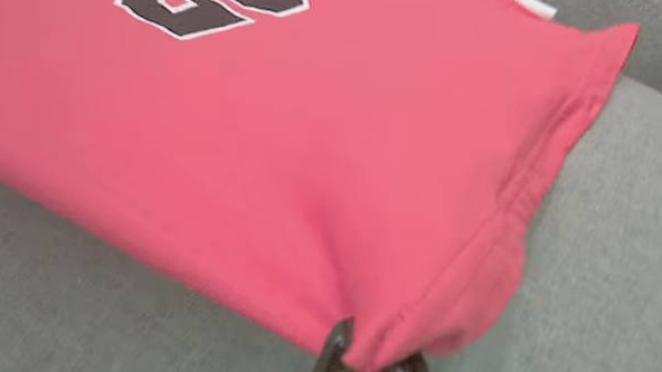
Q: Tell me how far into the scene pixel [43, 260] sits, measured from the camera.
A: around 19.0 cm
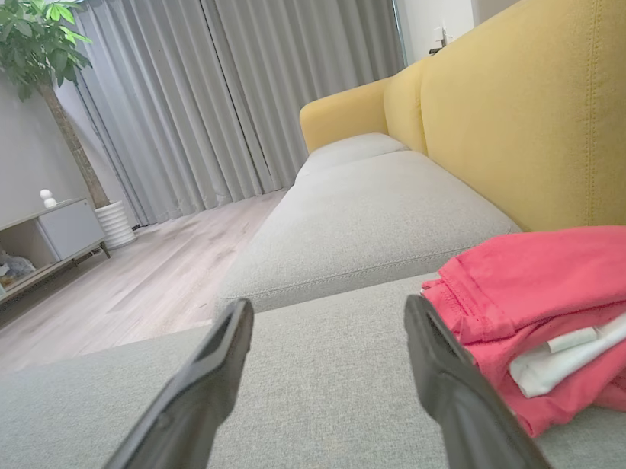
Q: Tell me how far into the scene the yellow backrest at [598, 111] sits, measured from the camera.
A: around 47.9 cm
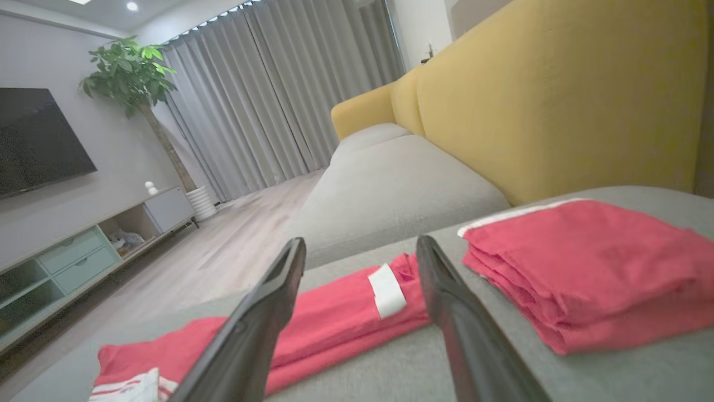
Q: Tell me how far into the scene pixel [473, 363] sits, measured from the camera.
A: around 6.1 cm
